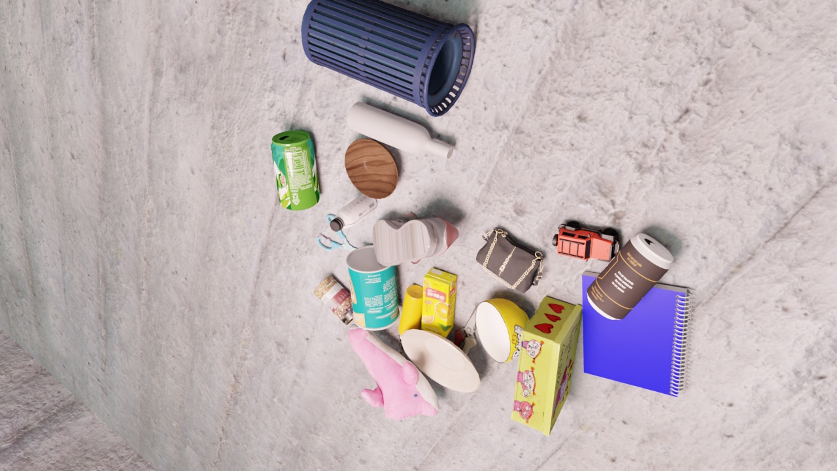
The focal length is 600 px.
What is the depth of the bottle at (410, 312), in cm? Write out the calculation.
Endpoints: (416, 284), (408, 329)
Real size ≈ 9.7 cm
Apparent size = √((416 − 408)² + (329 − 284)²) = 46 px
Depth = focal length × real size ÷ apparent size = 600 × 9.7 ÷ 46 = 126.5 cm
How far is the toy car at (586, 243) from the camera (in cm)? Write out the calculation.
Endpoints: (553, 235), (619, 248)
Real size ≈ 10.7 cm
Apparent size = √((619 − 553)² + (248 − 235)²) = 67 px
Depth = focal length × real size ÷ apparent size = 600 × 10.7 ÷ 67 = 95.8 cm
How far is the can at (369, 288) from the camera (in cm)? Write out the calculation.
Endpoints: (368, 245), (378, 330)
Real size ≈ 17.6 cm
Apparent size = √((378 − 368)² + (330 − 245)²) = 86 px
Depth = focal length × real size ÷ apparent size = 600 × 17.6 ÷ 86 = 122.8 cm
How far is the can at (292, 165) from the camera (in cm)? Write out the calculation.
Endpoints: (289, 130), (300, 210)
Real size ≈ 16.2 cm
Apparent size = √((300 − 289)² + (210 − 130)²) = 81 px
Depth = focal length × real size ÷ apparent size = 600 × 16.2 ÷ 81 = 120.0 cm
